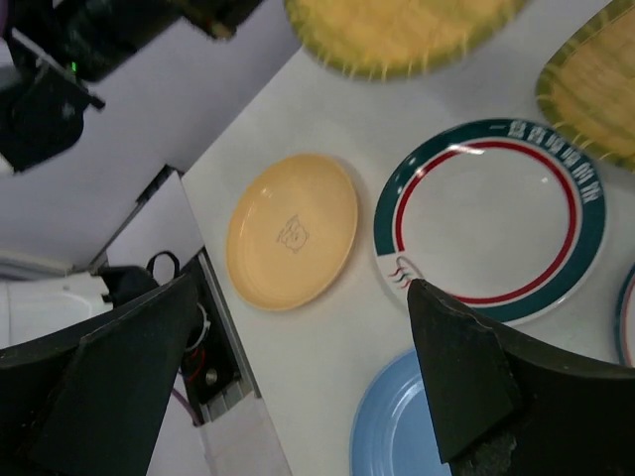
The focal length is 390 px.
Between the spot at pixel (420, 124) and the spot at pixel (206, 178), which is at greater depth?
the spot at pixel (206, 178)
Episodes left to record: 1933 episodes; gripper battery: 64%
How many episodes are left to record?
1933 episodes
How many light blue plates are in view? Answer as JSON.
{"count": 1}
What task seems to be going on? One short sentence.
A robot seems to be handling or sorting plates on a table.
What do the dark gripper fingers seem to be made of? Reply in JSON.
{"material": "plastic"}
